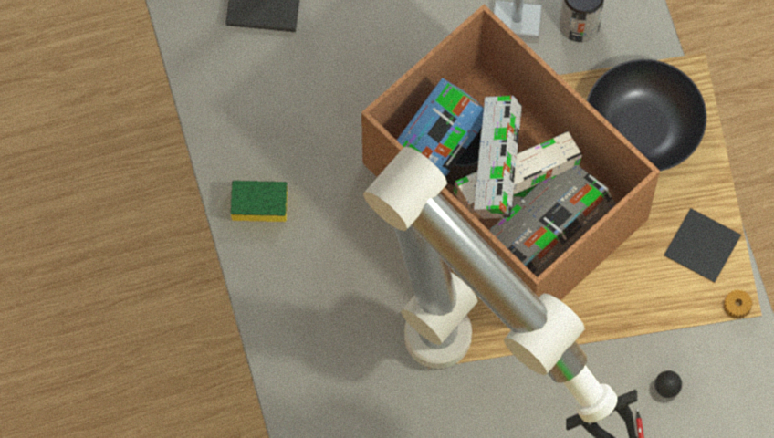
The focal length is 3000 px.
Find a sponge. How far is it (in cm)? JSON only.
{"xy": [258, 201], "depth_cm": 470.7}
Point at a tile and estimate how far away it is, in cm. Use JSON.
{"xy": [702, 245], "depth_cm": 471.2}
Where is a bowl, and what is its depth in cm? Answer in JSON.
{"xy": [653, 109], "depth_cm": 478.8}
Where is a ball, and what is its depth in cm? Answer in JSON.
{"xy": [668, 384], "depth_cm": 459.9}
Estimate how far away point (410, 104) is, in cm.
469.2
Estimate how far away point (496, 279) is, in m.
4.207
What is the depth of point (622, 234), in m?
4.664
